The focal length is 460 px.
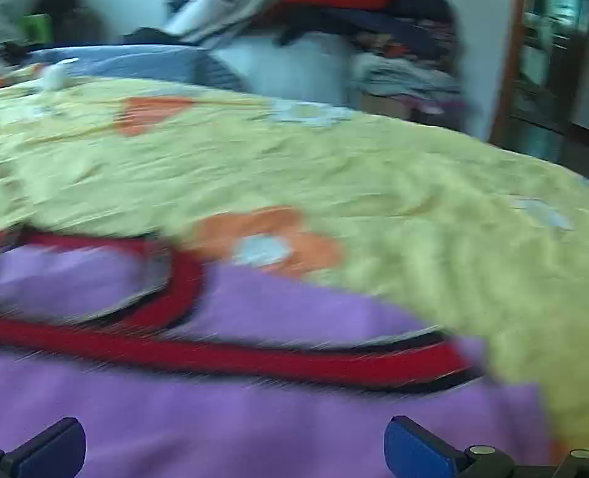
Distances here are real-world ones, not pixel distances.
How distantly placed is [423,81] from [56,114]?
62.16 inches

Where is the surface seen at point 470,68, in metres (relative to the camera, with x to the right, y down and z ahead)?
(0.853, -0.841, 2.019)

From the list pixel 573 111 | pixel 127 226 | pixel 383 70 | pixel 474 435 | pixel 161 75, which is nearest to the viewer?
pixel 474 435

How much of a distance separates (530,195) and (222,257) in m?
0.31

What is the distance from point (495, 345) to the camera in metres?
0.23

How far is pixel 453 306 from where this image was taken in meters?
0.26

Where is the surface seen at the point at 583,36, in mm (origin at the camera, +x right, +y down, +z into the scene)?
(2342, -1719, 2941)

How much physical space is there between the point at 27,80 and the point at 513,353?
0.90m

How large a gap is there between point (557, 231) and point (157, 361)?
340mm

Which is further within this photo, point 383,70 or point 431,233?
point 383,70

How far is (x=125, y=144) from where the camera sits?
440 mm

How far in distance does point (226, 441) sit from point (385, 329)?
0.10 m

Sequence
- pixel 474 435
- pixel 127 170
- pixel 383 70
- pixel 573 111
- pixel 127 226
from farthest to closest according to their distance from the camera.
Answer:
pixel 573 111 > pixel 383 70 > pixel 127 170 > pixel 127 226 > pixel 474 435

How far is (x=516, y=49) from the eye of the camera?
1.92m

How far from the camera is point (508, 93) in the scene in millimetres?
2035

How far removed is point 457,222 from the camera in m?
0.35

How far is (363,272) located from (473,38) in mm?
2107

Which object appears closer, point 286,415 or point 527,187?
point 286,415

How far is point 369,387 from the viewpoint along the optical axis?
0.636ft

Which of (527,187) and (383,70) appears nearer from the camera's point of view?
(527,187)

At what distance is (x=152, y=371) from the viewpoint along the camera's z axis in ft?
0.64

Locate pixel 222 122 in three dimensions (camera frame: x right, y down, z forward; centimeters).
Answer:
(-7.7, -13.2, 50.3)

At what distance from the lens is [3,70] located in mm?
769
